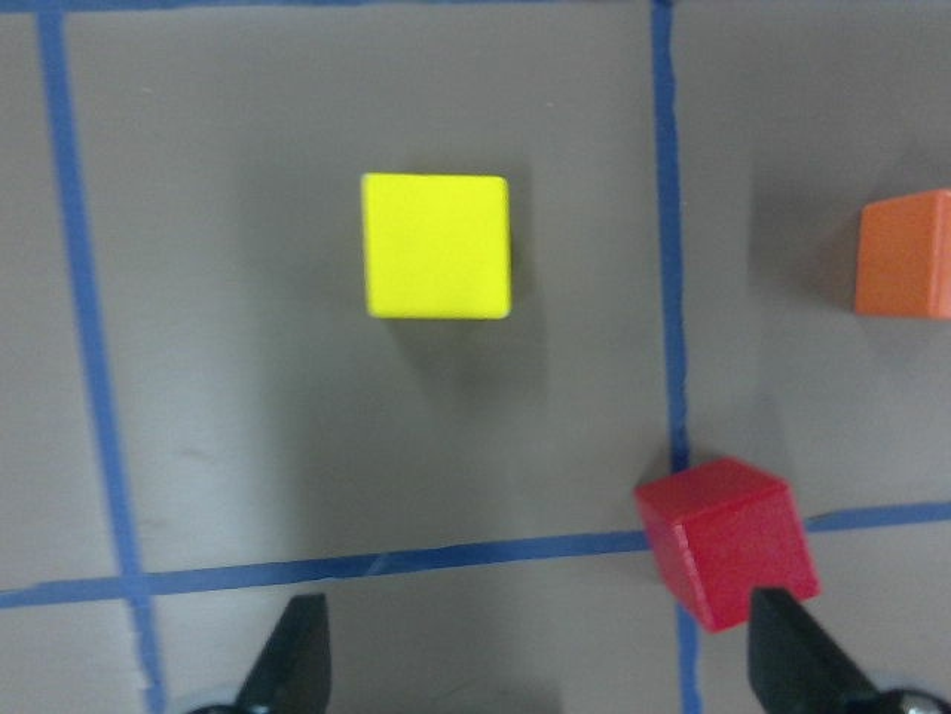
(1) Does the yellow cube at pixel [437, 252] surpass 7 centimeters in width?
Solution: Nope.
